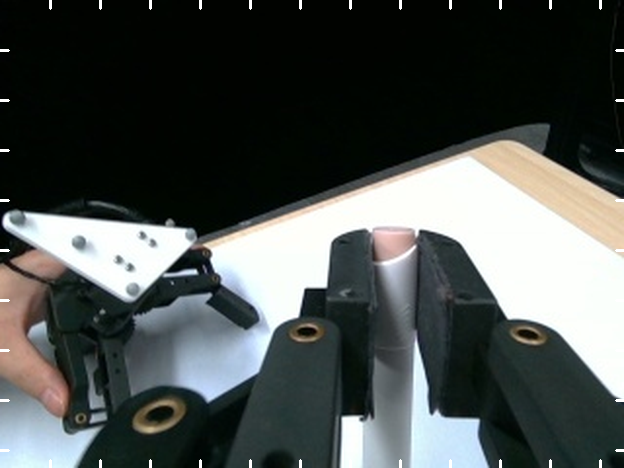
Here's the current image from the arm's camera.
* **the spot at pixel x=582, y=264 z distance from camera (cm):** 34.1
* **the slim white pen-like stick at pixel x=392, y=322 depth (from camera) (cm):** 10.1
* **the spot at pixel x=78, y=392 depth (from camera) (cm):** 25.5
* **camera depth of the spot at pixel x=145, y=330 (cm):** 36.7
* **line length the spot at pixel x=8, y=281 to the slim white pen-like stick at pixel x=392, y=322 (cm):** 26.9
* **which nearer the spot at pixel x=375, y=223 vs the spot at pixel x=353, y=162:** spot at pixel x=375, y=223
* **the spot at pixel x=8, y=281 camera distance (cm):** 27.6
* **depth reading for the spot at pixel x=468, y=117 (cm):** 104.9
